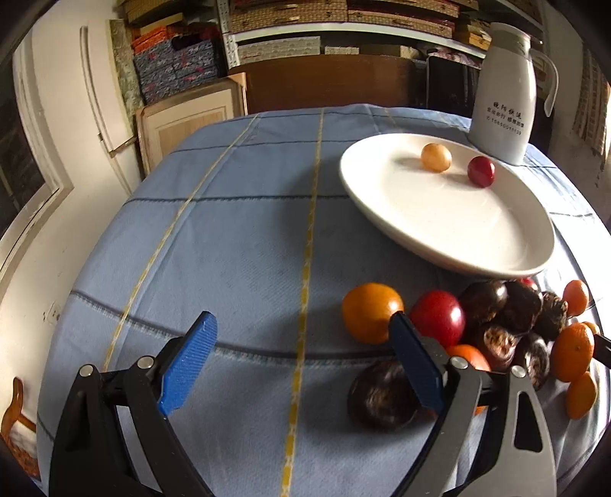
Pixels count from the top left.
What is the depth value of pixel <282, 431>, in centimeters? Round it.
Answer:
11 centimeters
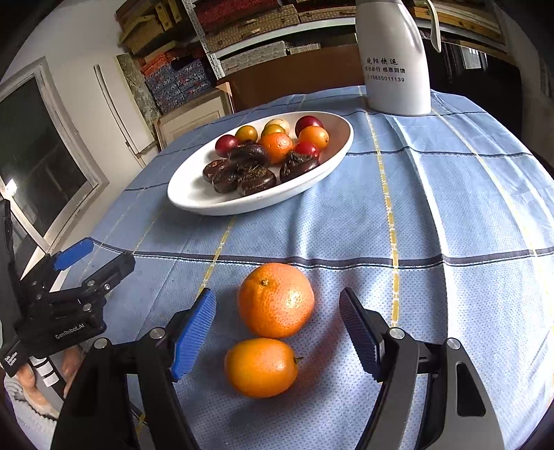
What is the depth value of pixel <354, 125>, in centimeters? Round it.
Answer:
30 centimeters
